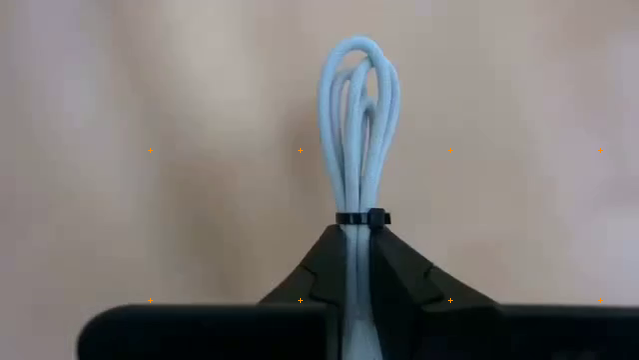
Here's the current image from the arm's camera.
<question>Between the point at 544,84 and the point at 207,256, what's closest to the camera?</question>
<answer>The point at 207,256.</answer>
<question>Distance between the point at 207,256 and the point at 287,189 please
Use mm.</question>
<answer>About 43 millimeters.</answer>
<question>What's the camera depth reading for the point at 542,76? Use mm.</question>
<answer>About 175 millimeters.</answer>
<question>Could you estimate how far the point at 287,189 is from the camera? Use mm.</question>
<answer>About 141 millimeters.</answer>
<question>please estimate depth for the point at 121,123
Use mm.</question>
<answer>About 124 millimeters.</answer>
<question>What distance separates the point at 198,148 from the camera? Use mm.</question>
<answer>About 132 millimeters.</answer>
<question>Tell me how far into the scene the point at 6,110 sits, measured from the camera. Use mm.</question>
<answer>About 115 millimeters.</answer>
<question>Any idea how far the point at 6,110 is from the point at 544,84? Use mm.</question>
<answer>About 245 millimeters.</answer>
